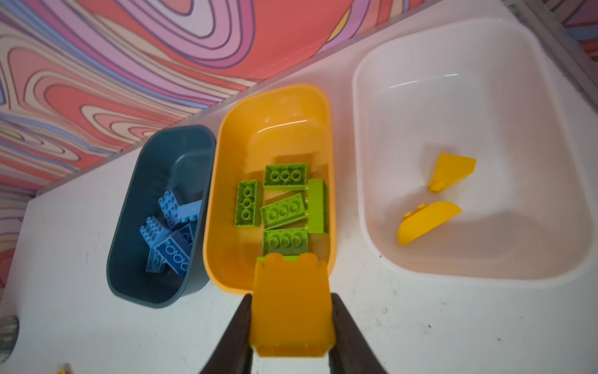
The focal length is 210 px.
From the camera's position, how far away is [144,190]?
0.363 metres

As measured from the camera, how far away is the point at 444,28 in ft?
0.750

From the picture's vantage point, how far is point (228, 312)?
29.6 cm

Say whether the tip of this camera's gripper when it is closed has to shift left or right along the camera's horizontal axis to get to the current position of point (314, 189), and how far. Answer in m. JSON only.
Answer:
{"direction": "right", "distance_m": 0.035}

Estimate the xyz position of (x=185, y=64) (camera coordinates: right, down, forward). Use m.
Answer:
(-0.181, -0.203, 0.373)

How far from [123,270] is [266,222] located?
23.8 centimetres

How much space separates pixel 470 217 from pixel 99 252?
2.058ft

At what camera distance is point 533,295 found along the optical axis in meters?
0.195

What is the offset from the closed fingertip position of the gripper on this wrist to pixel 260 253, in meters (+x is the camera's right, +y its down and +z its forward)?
(-0.037, 0.039, 0.205)

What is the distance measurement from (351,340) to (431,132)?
0.908 feet

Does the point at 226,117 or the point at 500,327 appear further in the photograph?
the point at 226,117

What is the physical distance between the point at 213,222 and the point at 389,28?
38.6cm

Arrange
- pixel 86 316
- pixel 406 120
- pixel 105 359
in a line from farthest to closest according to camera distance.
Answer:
1. pixel 86 316
2. pixel 105 359
3. pixel 406 120

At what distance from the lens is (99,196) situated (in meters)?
0.484

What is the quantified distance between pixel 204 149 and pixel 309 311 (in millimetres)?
357

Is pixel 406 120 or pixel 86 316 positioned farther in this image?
pixel 86 316

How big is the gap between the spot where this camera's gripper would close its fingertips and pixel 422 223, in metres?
0.189

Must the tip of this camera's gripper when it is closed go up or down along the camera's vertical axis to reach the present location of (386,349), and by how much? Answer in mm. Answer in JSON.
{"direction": "down", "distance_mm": 112}

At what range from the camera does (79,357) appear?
0.372 meters

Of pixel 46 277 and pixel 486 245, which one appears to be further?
pixel 46 277

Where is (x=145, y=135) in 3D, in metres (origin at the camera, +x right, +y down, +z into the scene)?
(-0.340, -0.115, 0.505)

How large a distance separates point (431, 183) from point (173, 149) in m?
0.408

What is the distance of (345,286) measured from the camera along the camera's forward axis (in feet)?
0.829

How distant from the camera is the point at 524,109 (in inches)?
8.03

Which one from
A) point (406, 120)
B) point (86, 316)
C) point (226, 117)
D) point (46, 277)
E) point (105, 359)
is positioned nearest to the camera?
point (406, 120)

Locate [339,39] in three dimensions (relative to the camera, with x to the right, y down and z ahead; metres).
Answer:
(0.094, -0.246, 0.374)

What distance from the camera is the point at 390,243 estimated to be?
0.801 ft
